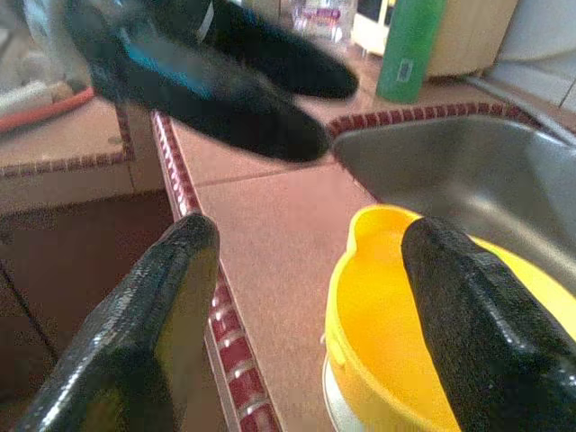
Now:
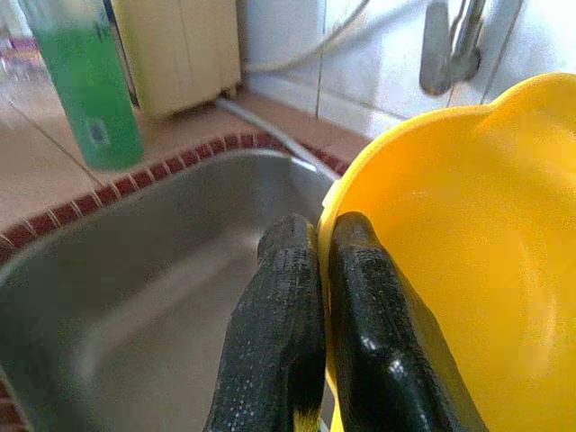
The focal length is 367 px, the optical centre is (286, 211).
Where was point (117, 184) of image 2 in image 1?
[402, 111]
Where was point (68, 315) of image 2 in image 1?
hidden
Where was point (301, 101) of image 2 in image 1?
[548, 91]
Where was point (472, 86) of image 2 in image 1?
out of view
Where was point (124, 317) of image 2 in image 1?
hidden
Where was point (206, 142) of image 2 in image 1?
[464, 102]
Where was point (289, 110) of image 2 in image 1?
[532, 97]
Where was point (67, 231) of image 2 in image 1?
[369, 130]
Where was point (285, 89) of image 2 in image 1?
[534, 79]
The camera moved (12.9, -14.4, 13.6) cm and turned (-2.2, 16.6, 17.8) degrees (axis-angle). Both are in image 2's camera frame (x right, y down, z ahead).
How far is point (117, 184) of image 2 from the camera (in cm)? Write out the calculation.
In image 1: (402, 111)
Lens distortion: small
With the camera's turn undone = (402, 111) rotated by (2.2, -16.6, -17.8) degrees = (257, 86)
Shift in x = 257 - 117 = 140 px
Pixels from centre = 257 - 286 = -29 px
Depth = (focal length * move right - pixels from centre * move ahead) / shift = (367 * 12.9 - (-29) * 13.6) / 140 = (4734.3 - (-394.4)) / 140 = 5128.7 / 140 = 36.6 cm
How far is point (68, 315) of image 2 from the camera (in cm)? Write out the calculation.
In image 1: hidden, so can't triangulate
Depth by eye: about 34.8 cm
